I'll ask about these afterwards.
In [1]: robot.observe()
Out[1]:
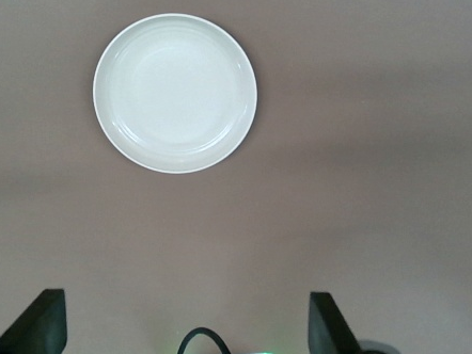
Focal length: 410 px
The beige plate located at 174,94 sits 513 millimetres from the camera.
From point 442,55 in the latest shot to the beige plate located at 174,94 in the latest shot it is 342 millimetres.
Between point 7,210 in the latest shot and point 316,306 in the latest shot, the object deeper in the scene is point 7,210 in the latest shot.
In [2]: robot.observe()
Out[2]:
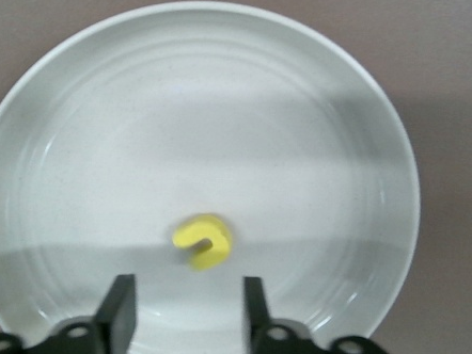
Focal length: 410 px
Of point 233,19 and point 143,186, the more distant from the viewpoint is point 143,186.
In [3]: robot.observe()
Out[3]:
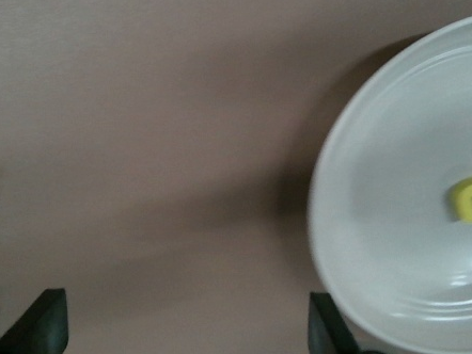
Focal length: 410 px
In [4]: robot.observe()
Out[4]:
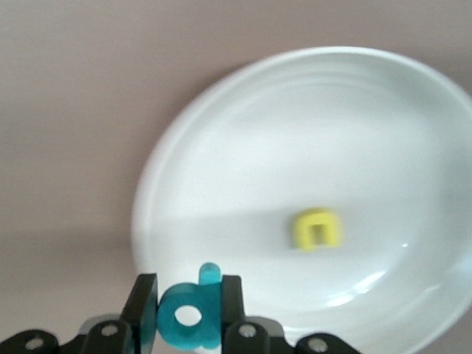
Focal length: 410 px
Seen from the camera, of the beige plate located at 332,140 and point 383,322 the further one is point 383,322.
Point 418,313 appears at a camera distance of 261 millimetres.
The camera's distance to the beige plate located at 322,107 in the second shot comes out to 186 millimetres.
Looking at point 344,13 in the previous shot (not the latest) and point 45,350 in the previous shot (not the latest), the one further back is point 344,13 in the previous shot (not the latest).
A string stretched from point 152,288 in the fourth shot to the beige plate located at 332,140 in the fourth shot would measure 131 millimetres.
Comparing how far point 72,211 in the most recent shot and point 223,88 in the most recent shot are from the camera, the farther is point 72,211 in the most recent shot.
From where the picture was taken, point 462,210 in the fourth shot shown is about 241 millimetres away.
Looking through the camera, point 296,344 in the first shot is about 710 millimetres away.
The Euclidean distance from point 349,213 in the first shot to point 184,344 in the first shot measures 344 millimetres.
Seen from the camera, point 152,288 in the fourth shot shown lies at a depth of 150 millimetres.
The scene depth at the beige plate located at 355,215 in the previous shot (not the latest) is 241 millimetres.
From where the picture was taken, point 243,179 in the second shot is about 200 millimetres away.
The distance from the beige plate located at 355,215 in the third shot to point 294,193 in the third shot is 36 millimetres.
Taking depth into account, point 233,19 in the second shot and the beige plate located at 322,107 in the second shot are 57 millimetres apart.
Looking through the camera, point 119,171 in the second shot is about 190 millimetres away.
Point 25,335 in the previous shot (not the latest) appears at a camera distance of 118 millimetres.
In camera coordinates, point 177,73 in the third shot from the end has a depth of 178 millimetres.
